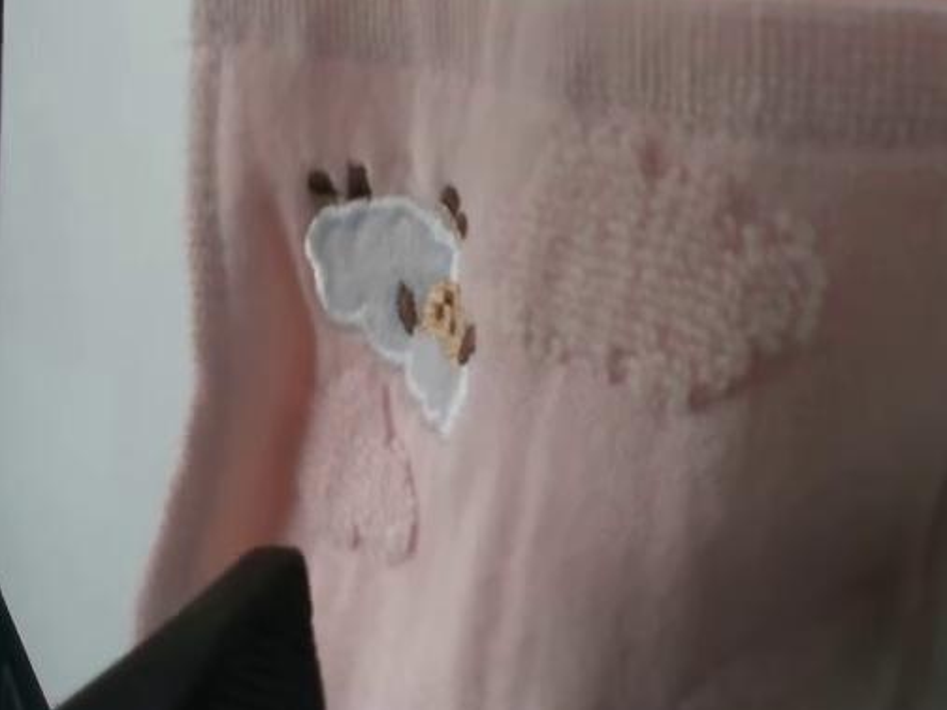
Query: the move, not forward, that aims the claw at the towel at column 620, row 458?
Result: 0.2 centimeters left / 0.7 centimeters up
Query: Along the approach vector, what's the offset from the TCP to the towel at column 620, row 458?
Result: 1.3 centimeters
